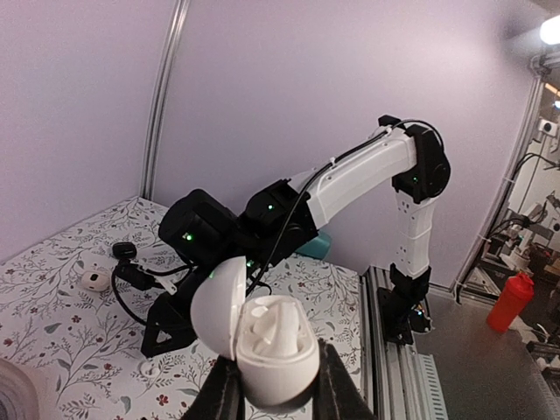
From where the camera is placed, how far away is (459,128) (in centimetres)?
66.5

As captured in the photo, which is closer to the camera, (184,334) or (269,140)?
(184,334)

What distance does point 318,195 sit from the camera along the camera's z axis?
33.9cm

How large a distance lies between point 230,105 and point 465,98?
0.635 metres

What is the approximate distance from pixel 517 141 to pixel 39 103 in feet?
3.737

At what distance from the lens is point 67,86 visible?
47.6 centimetres

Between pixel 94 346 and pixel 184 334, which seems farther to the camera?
pixel 94 346

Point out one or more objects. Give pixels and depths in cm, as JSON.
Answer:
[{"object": "red bottle", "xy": [509, 300], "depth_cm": 60.5}, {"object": "white charging case", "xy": [271, 354], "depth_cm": 7.8}]

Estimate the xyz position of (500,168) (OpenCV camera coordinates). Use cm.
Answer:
(61.8, -10.5, 66.6)

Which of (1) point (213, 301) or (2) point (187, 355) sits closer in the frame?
(1) point (213, 301)

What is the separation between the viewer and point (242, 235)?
320 millimetres

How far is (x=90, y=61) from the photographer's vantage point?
0.507 metres

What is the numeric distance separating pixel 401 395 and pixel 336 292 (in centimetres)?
29.8

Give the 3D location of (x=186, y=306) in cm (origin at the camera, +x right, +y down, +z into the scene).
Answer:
(-10.6, 11.8, 32.5)

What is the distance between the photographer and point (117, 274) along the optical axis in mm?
340

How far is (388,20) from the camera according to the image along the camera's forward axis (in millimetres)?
624

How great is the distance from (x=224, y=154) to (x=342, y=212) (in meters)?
0.366

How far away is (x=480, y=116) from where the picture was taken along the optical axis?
642mm
